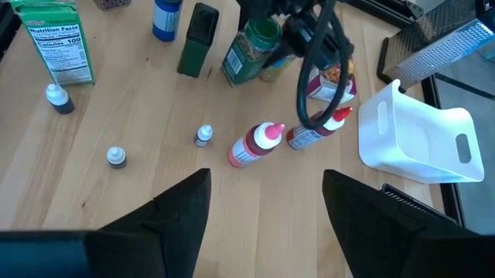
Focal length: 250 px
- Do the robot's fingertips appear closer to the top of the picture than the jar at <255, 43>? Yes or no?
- no
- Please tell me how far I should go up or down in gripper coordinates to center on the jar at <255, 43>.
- 5.5 cm up
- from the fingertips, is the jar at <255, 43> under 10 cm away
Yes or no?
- no
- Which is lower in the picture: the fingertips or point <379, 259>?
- point <379, 259>
